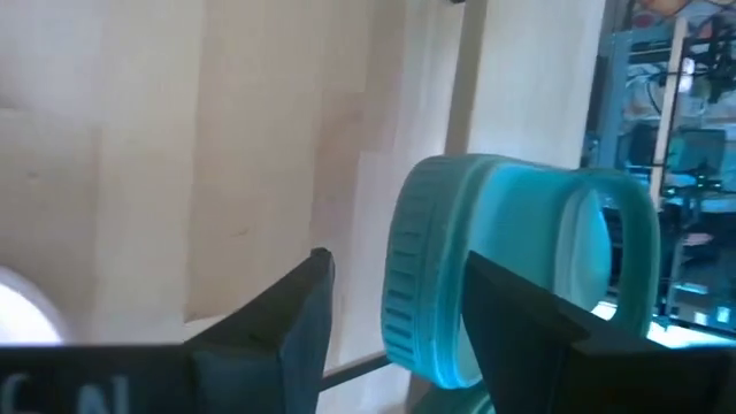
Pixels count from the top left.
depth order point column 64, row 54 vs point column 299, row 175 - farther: Point column 299, row 175.
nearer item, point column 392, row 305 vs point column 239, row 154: Point column 392, row 305.
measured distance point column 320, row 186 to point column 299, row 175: 24 mm.
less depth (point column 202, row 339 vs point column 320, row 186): Point column 202, row 339.
